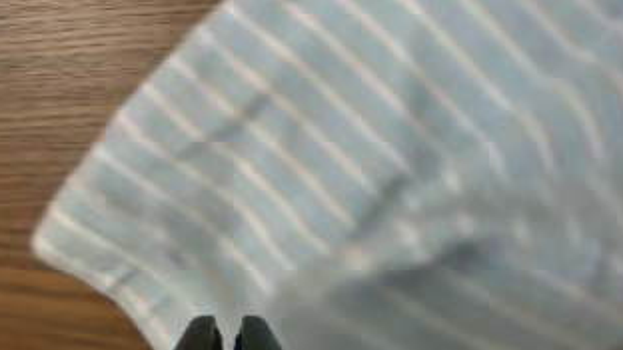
Operator: How far off is the spot at (16,43) from whoever took this picture, in centimeters?
Robot: 17.5
Operator: Tell me the distance from the viewpoint to the spot at (336,223). In centimeters, please.
Robot: 17.5
Operator: How far off is the spot at (46,29) from whoever took this picture, in centimeters?
Robot: 17.4
Operator: i need the depth for the spot at (170,103)
In centimeters, please.
Robot: 16.8
Operator: What's the distance from my viewpoint to the spot at (448,91), in centimeters?
Robot: 16.6
Operator: How far from the camera would you say the spot at (370,201) is, in centimeters?
Robot: 17.4
Operator: What's the spatial distance between the spot at (448,91) and the spot at (336,223), in centimeters?
Robot: 4.5
Operator: How far does the spot at (56,263) sit from the spot at (16,43), in centimeters?
Robot: 6.4
